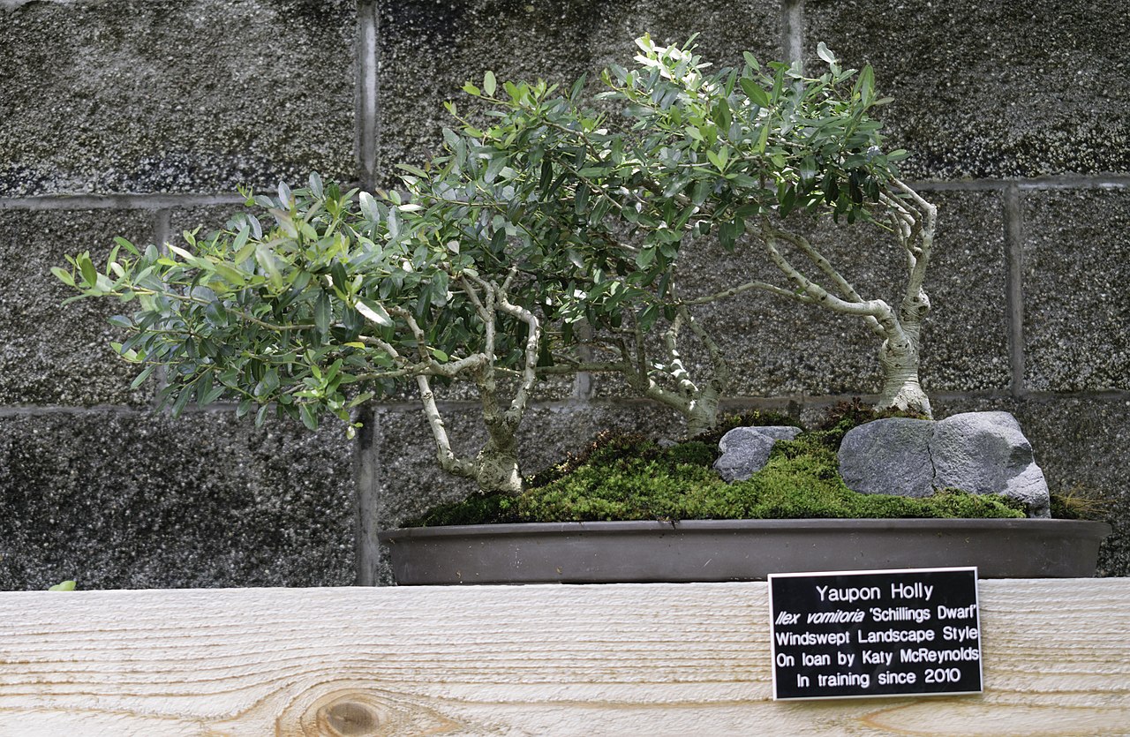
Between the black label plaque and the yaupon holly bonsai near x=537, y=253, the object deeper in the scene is the yaupon holly bonsai.
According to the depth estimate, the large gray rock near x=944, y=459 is 1.27 metres from the camera.
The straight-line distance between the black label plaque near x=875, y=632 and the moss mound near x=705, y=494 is 0.17 metres.
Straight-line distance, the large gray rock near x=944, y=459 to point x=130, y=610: 0.64 metres.
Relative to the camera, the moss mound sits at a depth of 1.26 metres.
